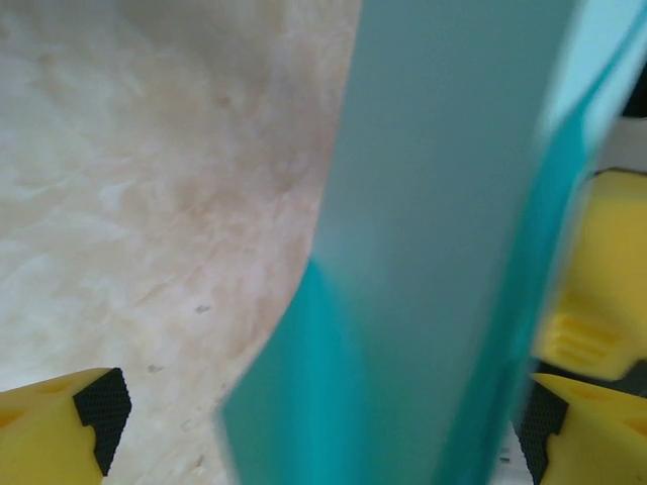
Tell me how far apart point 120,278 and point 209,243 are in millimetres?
78

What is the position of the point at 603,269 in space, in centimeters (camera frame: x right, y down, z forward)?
(5.0, 0.4, 6.8)

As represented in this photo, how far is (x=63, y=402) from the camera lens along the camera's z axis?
7.3 centimetres

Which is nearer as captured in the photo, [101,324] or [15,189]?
[15,189]

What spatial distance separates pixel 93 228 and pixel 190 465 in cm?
17.9

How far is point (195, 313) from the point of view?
0.275 meters

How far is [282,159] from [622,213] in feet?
1.097

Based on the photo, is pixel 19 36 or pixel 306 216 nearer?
pixel 19 36

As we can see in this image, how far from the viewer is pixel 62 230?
185 millimetres

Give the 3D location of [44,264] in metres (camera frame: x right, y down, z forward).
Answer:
(-0.123, 0.008, 0.178)

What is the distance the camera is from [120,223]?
0.705 feet

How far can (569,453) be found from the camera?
7.5 centimetres

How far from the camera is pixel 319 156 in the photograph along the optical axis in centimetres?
46.4

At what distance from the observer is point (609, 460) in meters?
0.065

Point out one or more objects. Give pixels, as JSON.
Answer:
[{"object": "plane", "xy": [435, 254]}]

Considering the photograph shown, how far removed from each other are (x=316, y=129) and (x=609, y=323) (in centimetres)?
41.1

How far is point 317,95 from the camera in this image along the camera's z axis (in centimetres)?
45.0

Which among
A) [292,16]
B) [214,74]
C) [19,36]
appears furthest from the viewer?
[292,16]
